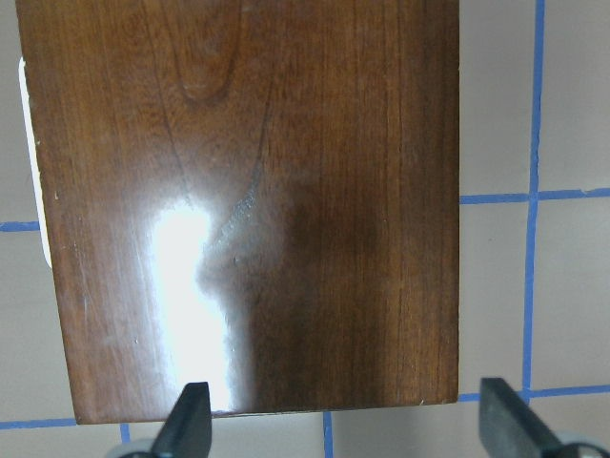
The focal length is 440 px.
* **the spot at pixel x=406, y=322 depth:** 28.9 centimetres
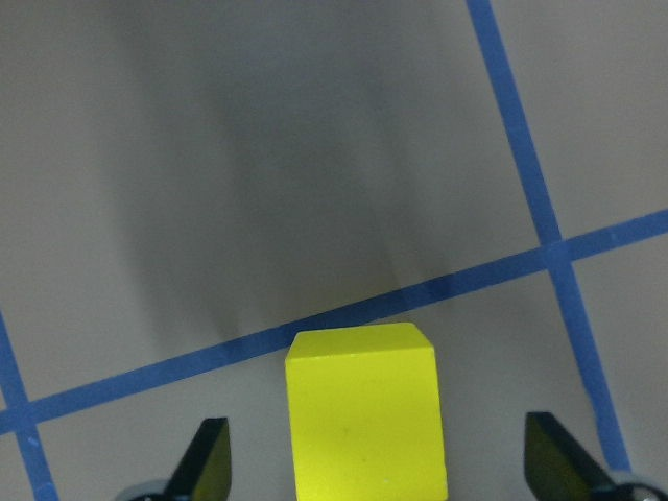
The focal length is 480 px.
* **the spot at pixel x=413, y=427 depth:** 15.8 centimetres
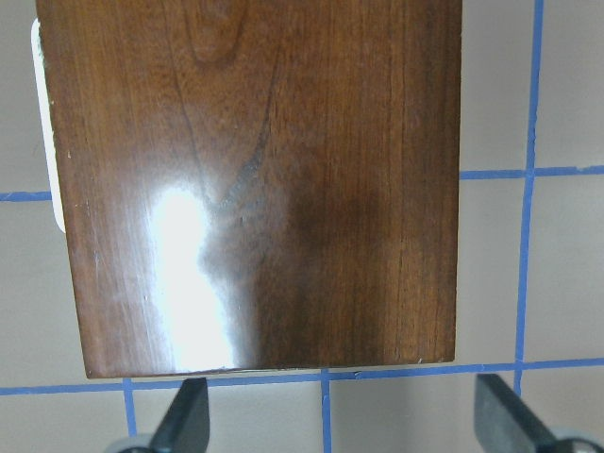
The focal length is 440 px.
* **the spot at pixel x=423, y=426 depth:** 55.3 centimetres
